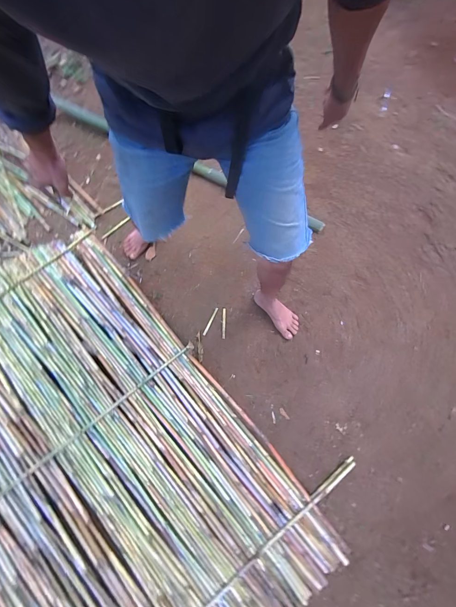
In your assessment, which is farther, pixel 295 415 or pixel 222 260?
pixel 222 260

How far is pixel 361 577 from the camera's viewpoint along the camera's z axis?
0.89 m

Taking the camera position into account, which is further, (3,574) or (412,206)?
(412,206)

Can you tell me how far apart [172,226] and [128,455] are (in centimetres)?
81.4

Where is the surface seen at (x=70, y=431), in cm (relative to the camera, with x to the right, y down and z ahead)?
(-56.8, 46.5, 101.3)

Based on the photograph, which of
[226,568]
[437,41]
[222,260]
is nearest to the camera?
[226,568]

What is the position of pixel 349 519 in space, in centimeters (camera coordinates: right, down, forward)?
(41.5, 74.0, 93.7)

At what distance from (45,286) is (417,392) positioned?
1527 millimetres

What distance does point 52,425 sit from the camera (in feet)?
3.38

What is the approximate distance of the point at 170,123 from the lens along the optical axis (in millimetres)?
462

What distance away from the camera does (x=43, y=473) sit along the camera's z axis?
993mm

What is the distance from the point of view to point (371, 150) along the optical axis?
4.414 feet

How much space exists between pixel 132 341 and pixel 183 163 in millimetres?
710

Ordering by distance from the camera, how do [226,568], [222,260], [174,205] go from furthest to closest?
[222,260]
[226,568]
[174,205]

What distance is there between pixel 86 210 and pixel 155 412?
0.99m

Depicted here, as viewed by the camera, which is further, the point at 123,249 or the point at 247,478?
the point at 123,249

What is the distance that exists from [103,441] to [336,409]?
872mm

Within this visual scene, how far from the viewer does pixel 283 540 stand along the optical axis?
35.75 inches

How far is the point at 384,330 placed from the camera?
1.12m

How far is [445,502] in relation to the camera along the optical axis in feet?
3.10

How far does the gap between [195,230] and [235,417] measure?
84.1 centimetres

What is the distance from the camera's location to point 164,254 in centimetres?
129.3

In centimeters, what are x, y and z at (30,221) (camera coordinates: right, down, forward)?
(-93.7, -39.0, 135.0)
